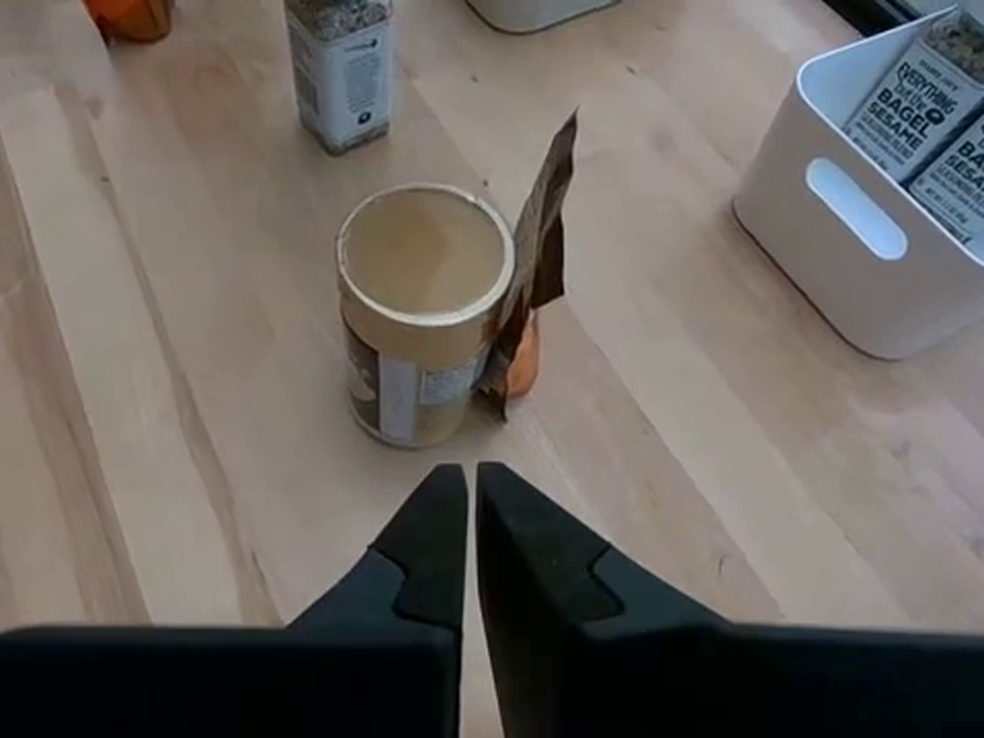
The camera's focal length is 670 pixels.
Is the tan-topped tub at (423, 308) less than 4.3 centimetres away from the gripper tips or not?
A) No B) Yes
A) No
